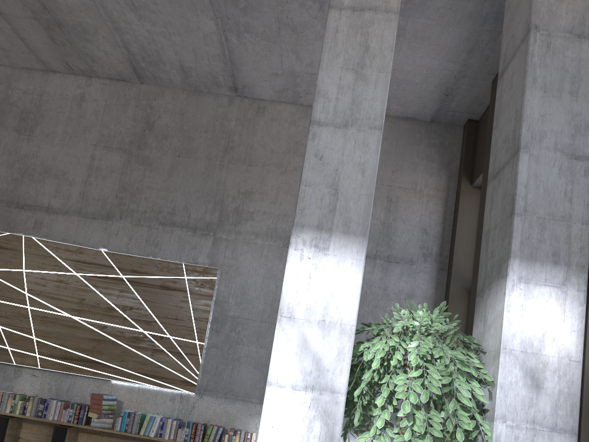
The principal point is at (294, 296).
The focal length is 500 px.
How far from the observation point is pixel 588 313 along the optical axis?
8.41 ft

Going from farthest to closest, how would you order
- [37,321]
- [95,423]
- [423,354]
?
[37,321] > [95,423] > [423,354]

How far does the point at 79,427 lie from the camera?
19.3 feet

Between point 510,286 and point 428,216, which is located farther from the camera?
point 428,216

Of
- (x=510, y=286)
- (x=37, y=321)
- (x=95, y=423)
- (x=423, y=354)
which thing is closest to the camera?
(x=423, y=354)

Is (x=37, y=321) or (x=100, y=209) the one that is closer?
(x=37, y=321)

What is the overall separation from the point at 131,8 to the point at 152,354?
3725 mm

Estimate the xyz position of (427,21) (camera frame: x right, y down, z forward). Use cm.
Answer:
(125, -258, 473)

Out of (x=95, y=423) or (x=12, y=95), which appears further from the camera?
(x=12, y=95)

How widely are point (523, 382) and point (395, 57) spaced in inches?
160

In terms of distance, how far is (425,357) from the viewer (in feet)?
8.16

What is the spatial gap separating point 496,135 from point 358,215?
1206 millimetres

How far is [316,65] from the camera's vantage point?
5.64 meters

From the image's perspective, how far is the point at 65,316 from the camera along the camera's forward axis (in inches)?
236

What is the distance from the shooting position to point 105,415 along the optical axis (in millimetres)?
5626

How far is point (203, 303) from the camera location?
6.06m

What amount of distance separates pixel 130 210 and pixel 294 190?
2068 mm

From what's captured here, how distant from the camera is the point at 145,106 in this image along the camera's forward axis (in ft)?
21.5

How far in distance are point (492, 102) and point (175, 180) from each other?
3787 mm

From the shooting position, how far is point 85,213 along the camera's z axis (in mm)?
6324

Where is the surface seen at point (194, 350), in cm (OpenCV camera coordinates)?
(-118, 63, 597)

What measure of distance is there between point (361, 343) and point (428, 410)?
0.50 m

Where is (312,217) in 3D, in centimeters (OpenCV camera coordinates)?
(10, -43, 269)
